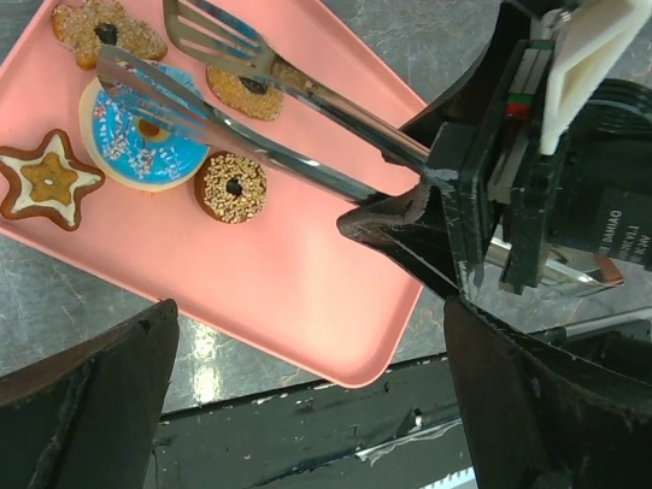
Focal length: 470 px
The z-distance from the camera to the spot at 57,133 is 0.240 metres.
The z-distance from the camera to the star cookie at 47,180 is 0.232 metres.
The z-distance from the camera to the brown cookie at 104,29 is 0.247 metres.
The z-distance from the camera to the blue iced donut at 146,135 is 0.245 metres.
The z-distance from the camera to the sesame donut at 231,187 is 0.286 metres.
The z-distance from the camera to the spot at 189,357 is 0.298 metres.
